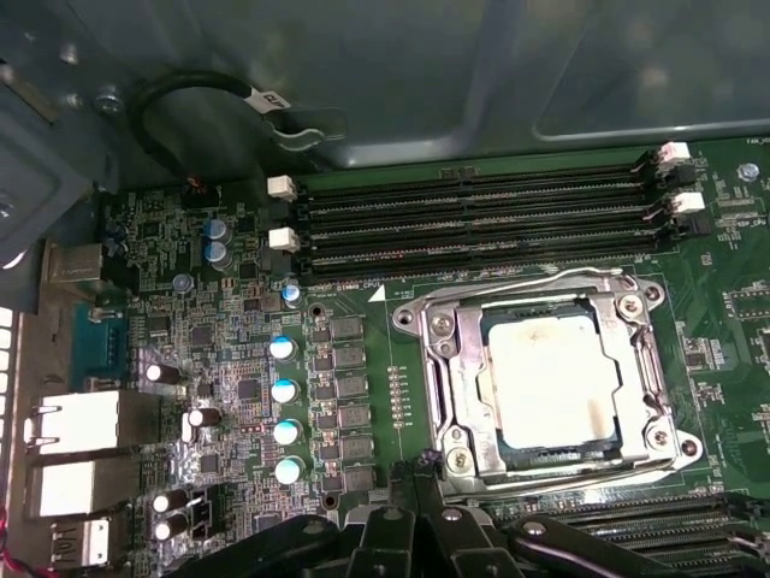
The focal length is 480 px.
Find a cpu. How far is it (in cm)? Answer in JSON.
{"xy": [552, 385], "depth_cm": 16.5}
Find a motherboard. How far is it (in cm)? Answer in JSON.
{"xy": [362, 363], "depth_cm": 16.9}
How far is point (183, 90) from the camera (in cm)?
14.0
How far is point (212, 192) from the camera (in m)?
0.191
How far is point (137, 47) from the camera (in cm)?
12.5
